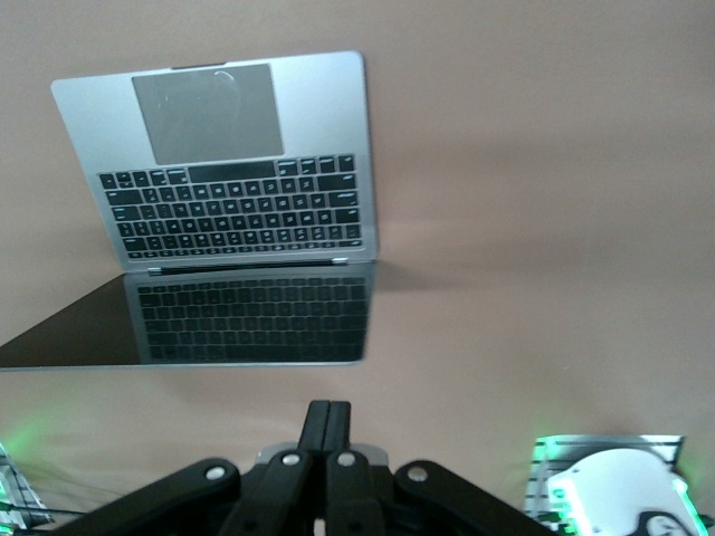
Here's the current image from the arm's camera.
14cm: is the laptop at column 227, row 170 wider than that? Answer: yes
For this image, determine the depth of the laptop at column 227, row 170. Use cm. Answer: 44.4cm
